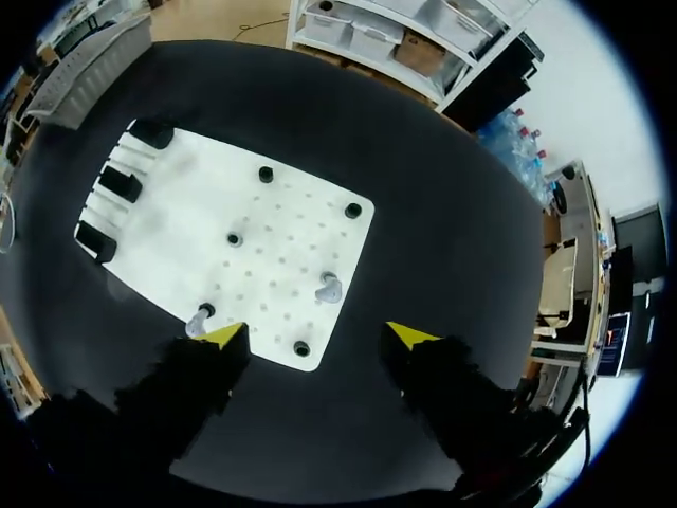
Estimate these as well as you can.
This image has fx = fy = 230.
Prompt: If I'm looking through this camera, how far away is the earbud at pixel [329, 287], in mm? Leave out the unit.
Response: 148

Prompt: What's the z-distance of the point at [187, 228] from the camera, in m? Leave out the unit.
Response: 0.163

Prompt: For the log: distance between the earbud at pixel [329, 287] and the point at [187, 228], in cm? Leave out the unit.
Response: 12.7

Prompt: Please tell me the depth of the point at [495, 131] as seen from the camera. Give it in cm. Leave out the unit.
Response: 107.6

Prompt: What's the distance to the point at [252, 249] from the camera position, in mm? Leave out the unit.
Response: 173

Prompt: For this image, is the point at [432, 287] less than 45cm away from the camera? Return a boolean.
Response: true

